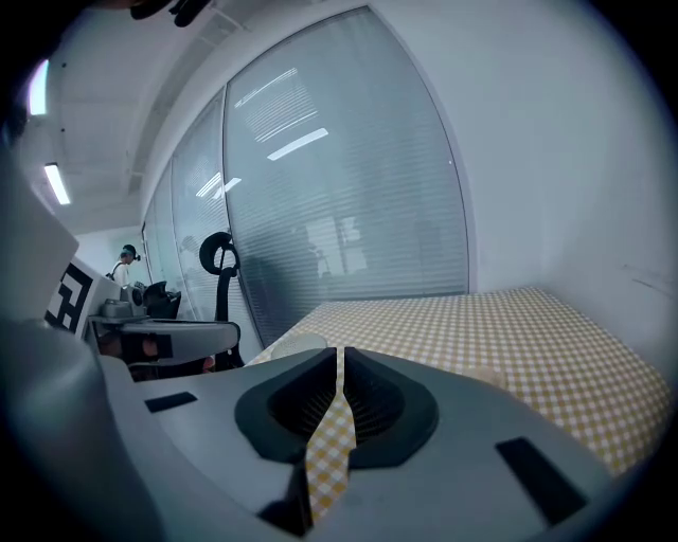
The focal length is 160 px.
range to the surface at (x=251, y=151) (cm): 64.7
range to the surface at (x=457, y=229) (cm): 44.1
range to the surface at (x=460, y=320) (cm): 32.5
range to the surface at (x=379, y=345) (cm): 31.6
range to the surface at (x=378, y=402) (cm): 6.2
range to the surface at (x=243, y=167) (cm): 68.6
